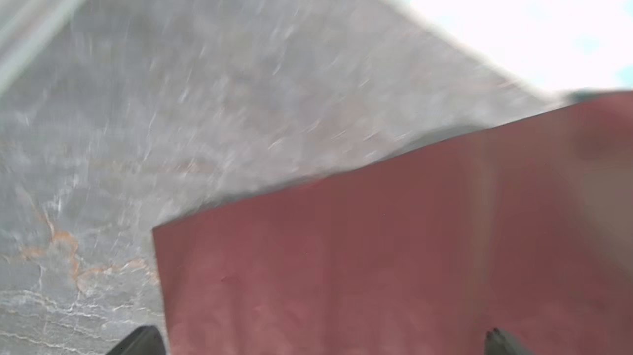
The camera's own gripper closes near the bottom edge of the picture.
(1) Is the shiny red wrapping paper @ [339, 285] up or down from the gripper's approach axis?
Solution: It's down.
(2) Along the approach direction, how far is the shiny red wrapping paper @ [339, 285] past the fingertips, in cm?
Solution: That'd be 12.2 centimetres.
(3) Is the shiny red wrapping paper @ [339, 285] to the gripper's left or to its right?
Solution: I'm going with right.
